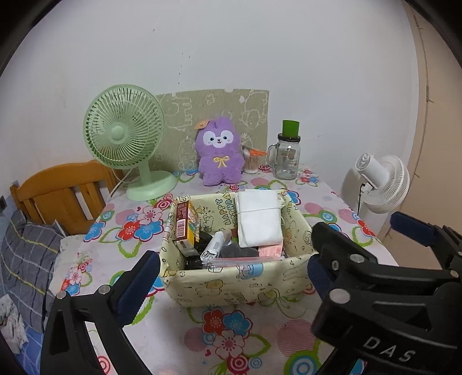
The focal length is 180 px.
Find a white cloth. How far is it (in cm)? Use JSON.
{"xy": [257, 207], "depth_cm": 26.8}
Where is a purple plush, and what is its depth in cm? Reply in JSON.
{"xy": [219, 141], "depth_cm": 50.2}
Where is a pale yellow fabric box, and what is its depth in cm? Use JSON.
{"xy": [257, 281], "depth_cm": 18.8}
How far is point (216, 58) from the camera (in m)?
0.433
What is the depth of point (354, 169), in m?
0.746
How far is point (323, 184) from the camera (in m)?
0.531
